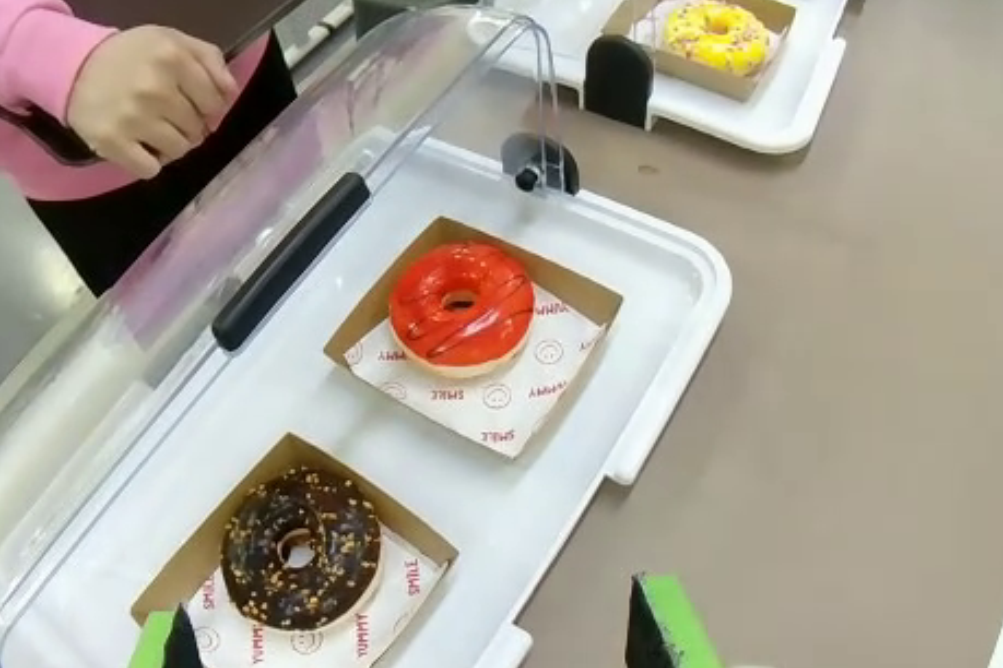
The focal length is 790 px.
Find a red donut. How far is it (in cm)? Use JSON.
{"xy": [464, 302], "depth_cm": 50.1}
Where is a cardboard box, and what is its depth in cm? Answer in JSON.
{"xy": [191, 566], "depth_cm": 44.5}
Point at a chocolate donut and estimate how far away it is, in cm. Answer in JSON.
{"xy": [309, 509], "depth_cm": 43.0}
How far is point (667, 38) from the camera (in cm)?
59.9
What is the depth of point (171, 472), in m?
0.500
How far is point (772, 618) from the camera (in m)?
0.390
